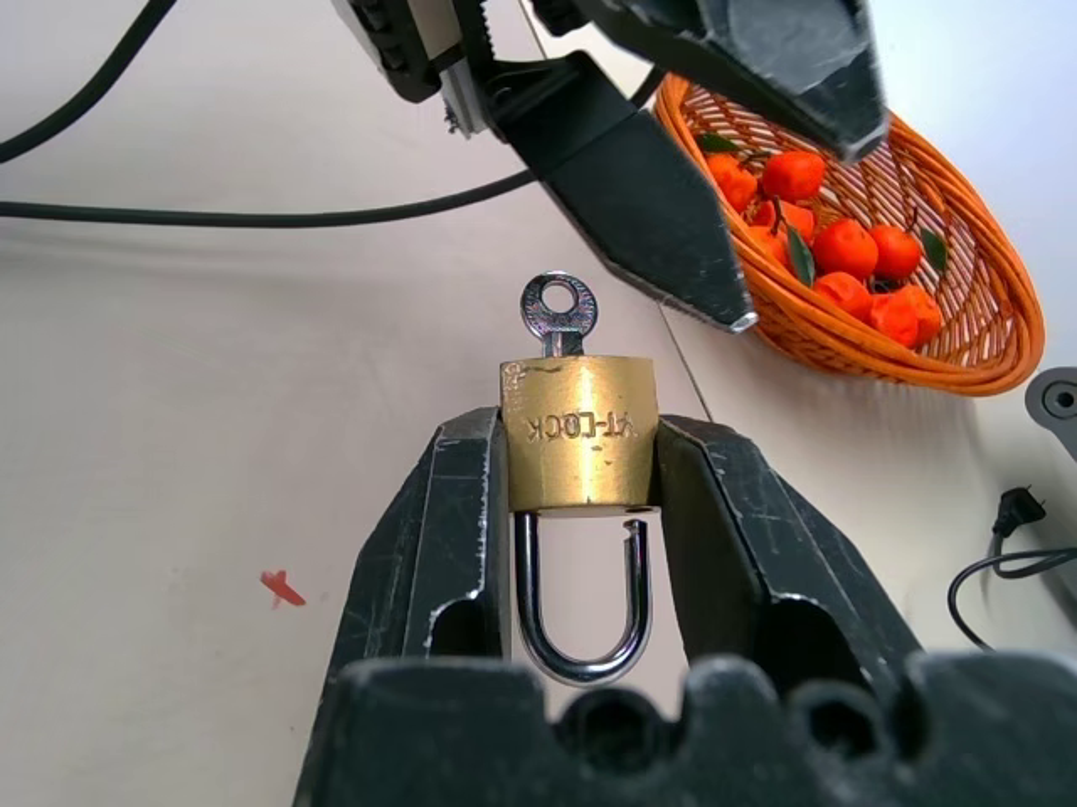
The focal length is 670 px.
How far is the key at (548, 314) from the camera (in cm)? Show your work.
True size ≈ 1.2 cm
Edge pixels: (522, 314), (598, 314)
Apparent size = 598 − 522 = 76 px
Depth = focal length × true size / apparent size = 670 × 1.2 / 76 = 10.6 cm
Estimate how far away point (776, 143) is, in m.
0.47
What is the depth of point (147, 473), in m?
0.21
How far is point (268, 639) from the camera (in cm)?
20.1
